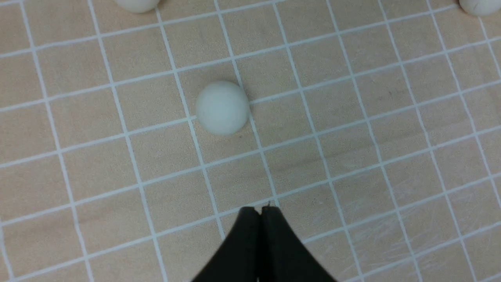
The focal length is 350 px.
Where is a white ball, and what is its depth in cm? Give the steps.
Position in the image: (221, 106)
Edge pixels: (195, 108), (249, 108)
Span in pixels = 249 - 195 = 54 px
True span: about 3.9 cm
Depth = focal length * true span / span in pixels = 350 * 3.9 / 54 = 25.3 cm
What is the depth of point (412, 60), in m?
0.318
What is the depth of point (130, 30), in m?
0.279
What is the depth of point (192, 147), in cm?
27.3
